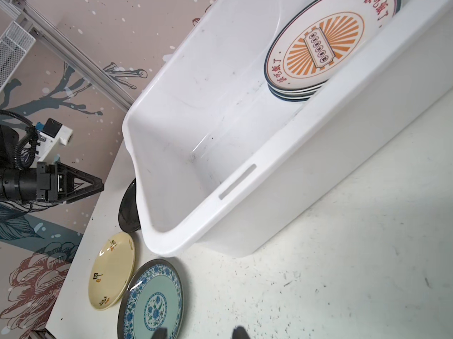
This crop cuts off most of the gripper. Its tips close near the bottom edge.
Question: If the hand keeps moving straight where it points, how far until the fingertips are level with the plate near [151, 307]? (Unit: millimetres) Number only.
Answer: 221

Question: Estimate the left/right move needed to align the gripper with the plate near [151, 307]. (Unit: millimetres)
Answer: left: 76

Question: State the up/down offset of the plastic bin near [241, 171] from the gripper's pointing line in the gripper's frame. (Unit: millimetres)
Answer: up: 20

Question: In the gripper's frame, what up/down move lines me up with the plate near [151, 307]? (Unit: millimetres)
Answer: down: 239

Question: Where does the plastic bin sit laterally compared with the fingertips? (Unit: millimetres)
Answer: right: 36

